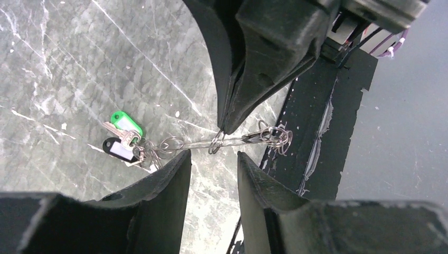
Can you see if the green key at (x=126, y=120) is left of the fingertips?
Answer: yes
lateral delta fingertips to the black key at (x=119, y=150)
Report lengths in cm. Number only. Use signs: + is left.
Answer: 12.8
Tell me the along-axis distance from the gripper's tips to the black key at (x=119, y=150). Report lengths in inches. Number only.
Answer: 3.2
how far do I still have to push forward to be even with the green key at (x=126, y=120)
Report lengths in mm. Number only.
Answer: 113
